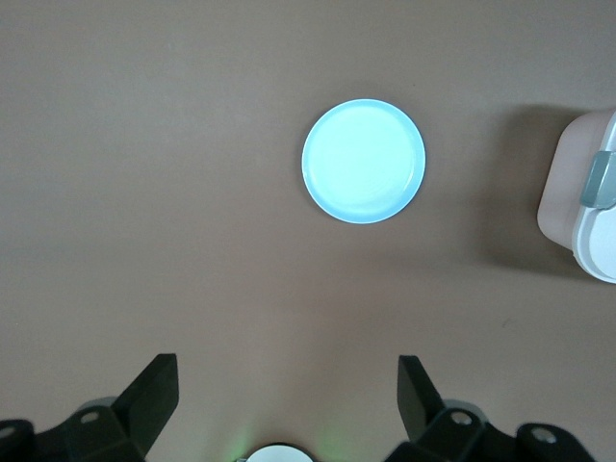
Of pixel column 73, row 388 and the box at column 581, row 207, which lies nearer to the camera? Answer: the box at column 581, row 207
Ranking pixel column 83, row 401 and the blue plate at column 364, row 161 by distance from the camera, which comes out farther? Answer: pixel column 83, row 401
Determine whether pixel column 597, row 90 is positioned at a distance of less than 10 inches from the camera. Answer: Nope
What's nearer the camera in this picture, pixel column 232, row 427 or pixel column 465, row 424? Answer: Pixel column 465, row 424 is nearer.
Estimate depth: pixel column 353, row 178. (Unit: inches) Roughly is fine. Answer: Close to 23 inches.
